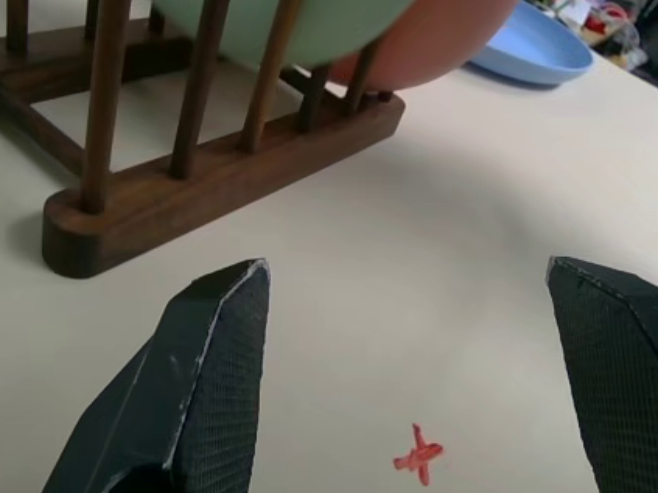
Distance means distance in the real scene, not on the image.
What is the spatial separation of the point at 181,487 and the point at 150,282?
159 millimetres

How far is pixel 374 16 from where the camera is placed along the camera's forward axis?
22.1 cm

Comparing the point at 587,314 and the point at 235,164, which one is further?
the point at 235,164

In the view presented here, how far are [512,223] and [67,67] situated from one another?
0.232 meters

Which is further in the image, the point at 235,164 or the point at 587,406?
the point at 235,164

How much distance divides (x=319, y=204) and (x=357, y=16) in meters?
0.091

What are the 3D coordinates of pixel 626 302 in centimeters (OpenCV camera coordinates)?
(3.8, 0.7, 7.7)

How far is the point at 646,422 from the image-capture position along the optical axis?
0.232ft

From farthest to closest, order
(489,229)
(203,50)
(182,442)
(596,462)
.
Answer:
1. (489,229)
2. (203,50)
3. (596,462)
4. (182,442)

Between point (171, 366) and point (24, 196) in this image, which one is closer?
point (171, 366)

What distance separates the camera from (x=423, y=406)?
211 mm

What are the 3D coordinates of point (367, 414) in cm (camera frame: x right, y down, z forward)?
(1.3, 5.4, 20.2)

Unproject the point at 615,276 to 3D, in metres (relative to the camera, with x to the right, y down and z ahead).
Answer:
(0.041, 0.004, 0.088)

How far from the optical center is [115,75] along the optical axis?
0.180m

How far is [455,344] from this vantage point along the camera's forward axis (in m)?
0.240

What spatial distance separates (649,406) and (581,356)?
22 mm

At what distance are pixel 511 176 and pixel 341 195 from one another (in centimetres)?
13.2

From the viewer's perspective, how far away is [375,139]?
34.2 centimetres

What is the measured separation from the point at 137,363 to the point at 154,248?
0.161 meters

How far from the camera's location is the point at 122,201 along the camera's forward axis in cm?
21.7

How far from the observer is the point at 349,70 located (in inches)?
11.82

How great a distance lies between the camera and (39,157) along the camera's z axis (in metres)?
0.245

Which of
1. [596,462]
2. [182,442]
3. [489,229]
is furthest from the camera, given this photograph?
[489,229]
